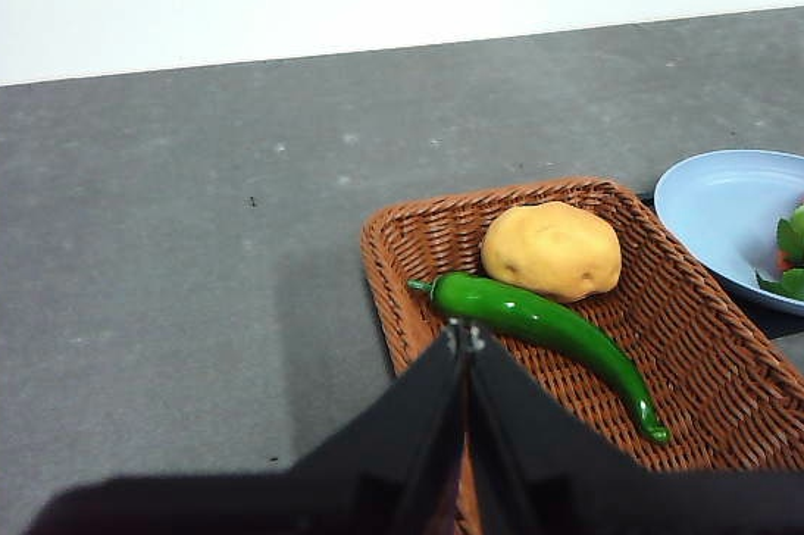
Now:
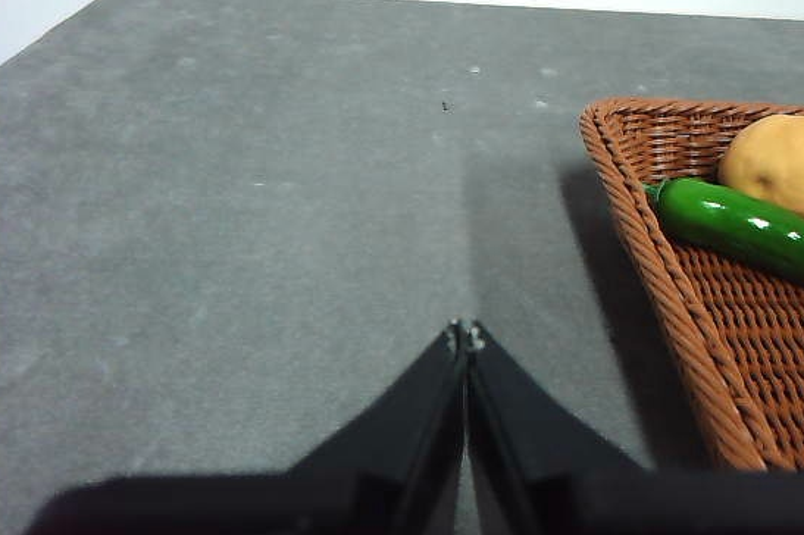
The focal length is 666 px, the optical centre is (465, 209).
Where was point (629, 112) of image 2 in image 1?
[404, 218]
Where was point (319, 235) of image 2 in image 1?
[144, 387]
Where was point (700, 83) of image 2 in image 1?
[484, 125]
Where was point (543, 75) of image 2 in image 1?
[345, 143]
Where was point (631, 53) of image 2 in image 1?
[425, 99]
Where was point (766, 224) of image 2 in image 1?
[514, 305]
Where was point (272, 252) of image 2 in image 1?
[102, 416]
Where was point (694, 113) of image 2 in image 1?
[458, 207]
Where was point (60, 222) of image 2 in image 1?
out of view
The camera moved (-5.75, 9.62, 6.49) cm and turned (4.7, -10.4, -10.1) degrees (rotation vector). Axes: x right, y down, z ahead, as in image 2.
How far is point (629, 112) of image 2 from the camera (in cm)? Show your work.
Same point in image 1: (404, 218)
Lens distortion: small
Without the rotation = (404, 218) rotated by (-4.7, 10.4, 10.1) degrees = (519, 272)
Disparity in y = 272 − 112 = 160 px
Pixels from centre = 272 − 209 = 63 px
Depth = (focal length × move down − pixels from centre × move ahead) / disparity = (666 × 9.62 − 63 × 6.49) / 160 = (6406.92 − 408.87) / 160 = 5998.05 / 160 = 37.5 cm
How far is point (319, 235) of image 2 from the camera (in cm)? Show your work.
Same point in image 1: (144, 387)
Lens distortion: small
Without the rotation = (144, 387) rotated by (-4.7, 10.4, 10.1) degrees = (248, 385)
Disparity in y = 385 − 235 = 150 px
Pixels from centre = 385 − 209 = 176 px
Depth = (focal length × move down − pixels from centre × move ahead) / disparity = (666 × 9.62 − 176 × 6.49) / 150 = (6406.92 − 1142.24) / 150 = 5264.68 / 150 = 35.1 cm
